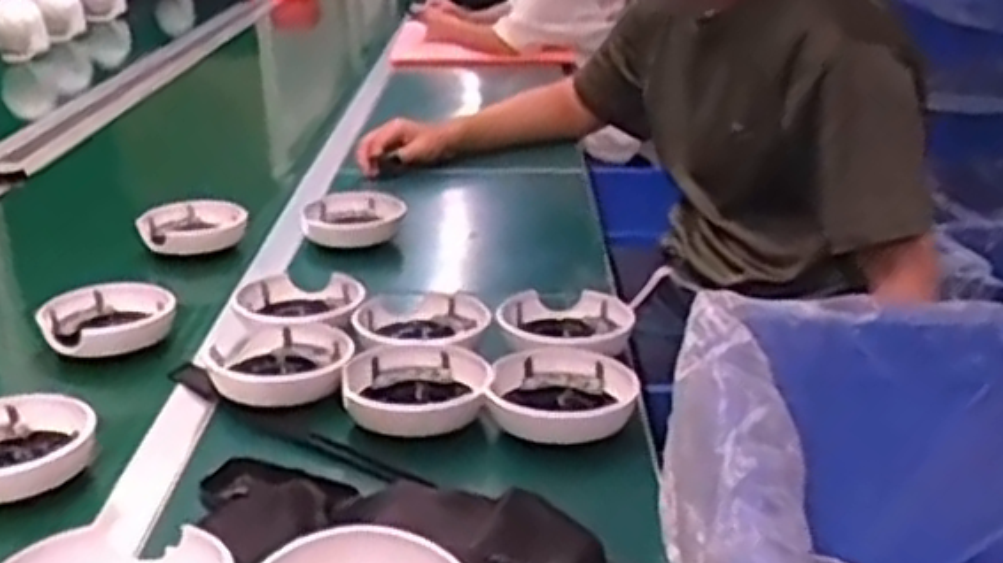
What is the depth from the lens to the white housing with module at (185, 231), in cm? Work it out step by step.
Edges: (135, 225), (247, 225)
Actual size across the view ≈ 12.4 cm
Size in pixels = 247 − 135 = 112 px
Focal length ≈ 1140 px
Depth = focal length × actual size ÷ size in pixels = 1140 × 12.4 ÷ 112 = 126.2 cm
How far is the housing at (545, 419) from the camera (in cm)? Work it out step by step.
Edges: (485, 392), (637, 402)
Actual size across the view ≈ 11.6 cm
Size in pixels = √((637 − 485)² + (402 − 392)²) = 152 px
Depth = focal length × actual size ÷ size in pixels = 1140 × 11.6 ÷ 152 = 87.0 cm
